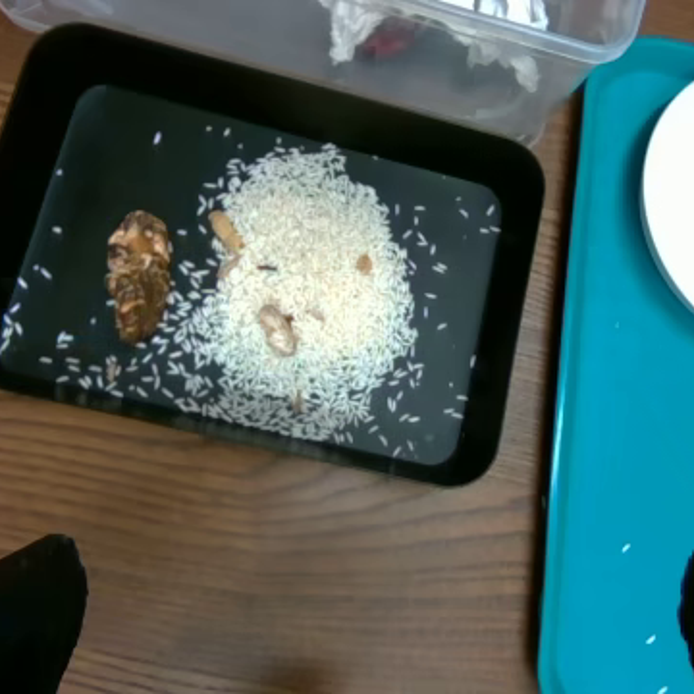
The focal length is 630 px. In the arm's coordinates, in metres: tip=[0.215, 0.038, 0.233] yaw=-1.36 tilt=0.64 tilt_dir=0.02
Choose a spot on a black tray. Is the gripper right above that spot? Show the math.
Black tray: pixel (110, 89)
Where the gripper would land: (321, 489)
Error right in the picture ≈ -0.122 m
Error up in the picture ≈ 0.216 m
Picture right, in the arm's axes = (cos(yaw), sin(yaw)) = (cos(-1.36), sin(-1.36)) = (0.209, -0.978)
Picture up, in the arm's axes = (-sin(yaw), cos(yaw)) = (0.978, 0.209)
Move = error right * picture right + error up * picture up = -0.122 * (0.209, -0.978) + 0.216 * (0.978, 0.209) = (0.186, 0.164) m
Target = tip + move = (0.215, 0.038) + (0.186, 0.164) = (0.401, 0.202) m
Length of the move = sqrt(0.186^2 + 0.164^2) = 0.248 m
Lined up (within 0.02 m)? 0.248 >= 0.02, so no
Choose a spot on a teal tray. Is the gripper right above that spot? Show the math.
Teal tray: pixel (685, 411)
Where the gripper would land: (321, 489)
Error right in the picture ≈ 0.209 m
Error up in the picture ≈ 0.044 m
Picture right, in the arm's axes = (cos(yaw), sin(yaw)) = (cos(-1.36), sin(-1.36)) = (0.209, -0.978)
Picture up, in the arm's axes = (-sin(yaw), cos(yaw)) = (0.978, 0.209)
Move = error right * picture right + error up * picture up = 0.209 * (0.209, -0.978) + 0.044 * (0.978, 0.209) = (0.087, -0.195) m
Target = tip + move = (0.215, 0.038) + (0.087, -0.195) = (0.302, -0.157) m
Length of the move = sqrt(0.087^2 + (-0.195)^2) = 0.214 m
Lined up (within 0.02 m)? 0.214 >= 0.02, so no
